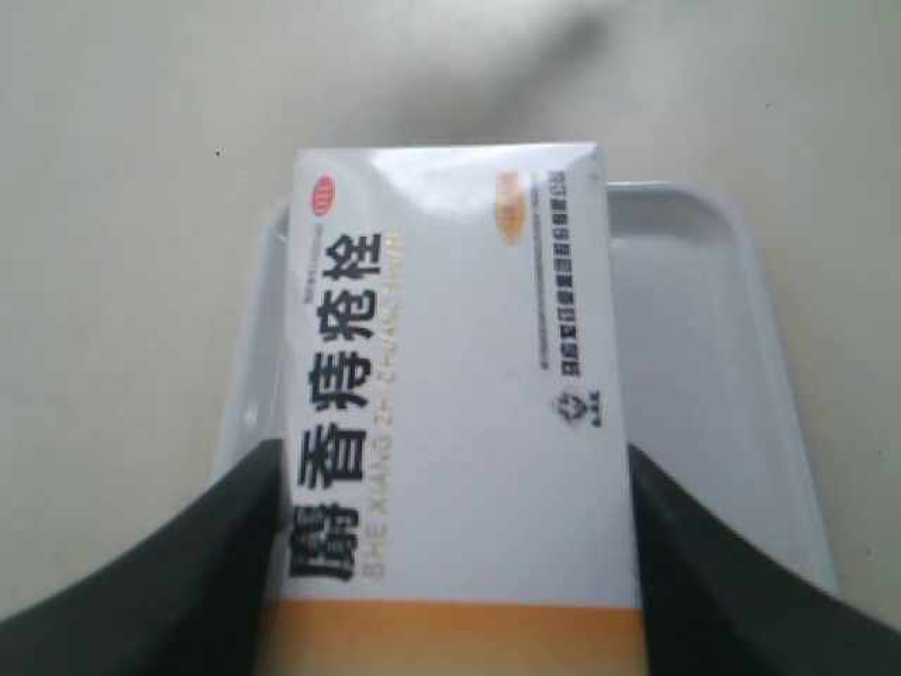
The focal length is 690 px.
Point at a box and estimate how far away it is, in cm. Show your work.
Pixel: (451, 396)
Endpoints: (285, 409), (621, 409)
Size in pixels = 621 - 285 = 336 px
Real size ~ 4.8 cm
Distance from the camera = focal length * real size / size in pixels = 690 * 4.8 / 336 = 9.9 cm
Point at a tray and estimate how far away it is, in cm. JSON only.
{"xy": [718, 366], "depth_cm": 24.9}
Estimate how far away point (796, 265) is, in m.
0.269
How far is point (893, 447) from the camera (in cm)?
23.4
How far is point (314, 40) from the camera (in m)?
0.339
